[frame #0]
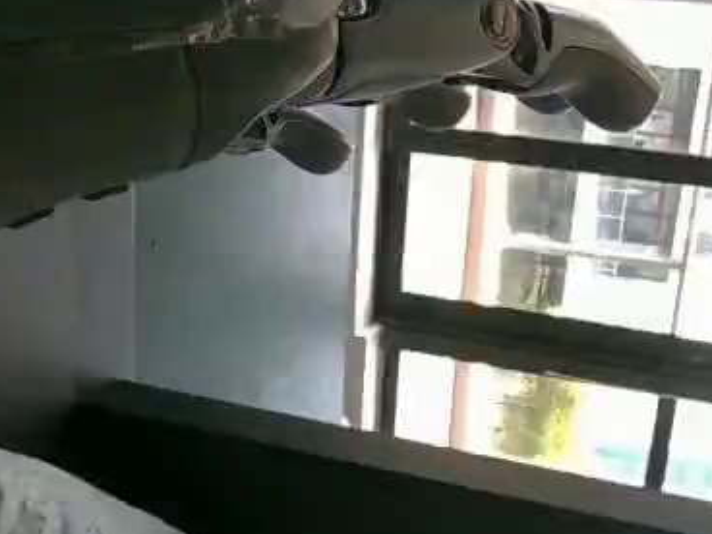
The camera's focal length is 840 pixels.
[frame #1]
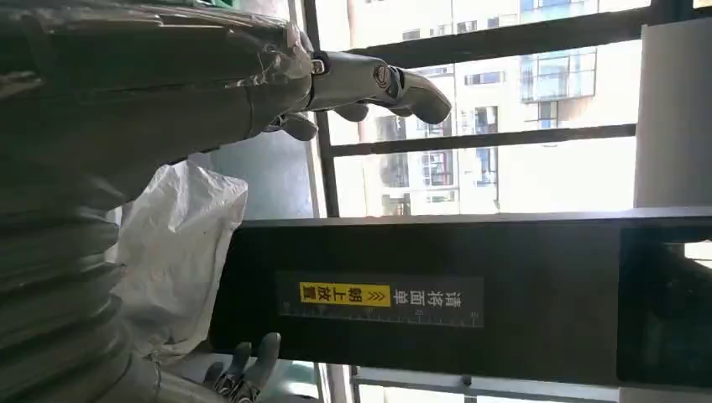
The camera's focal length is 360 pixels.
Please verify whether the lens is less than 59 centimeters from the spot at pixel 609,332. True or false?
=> True.
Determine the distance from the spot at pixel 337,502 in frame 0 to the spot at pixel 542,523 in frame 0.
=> 8.7 centimeters.
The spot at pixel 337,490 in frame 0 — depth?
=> 34.2 centimeters.
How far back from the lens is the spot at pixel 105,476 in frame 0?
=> 39.1 centimeters.
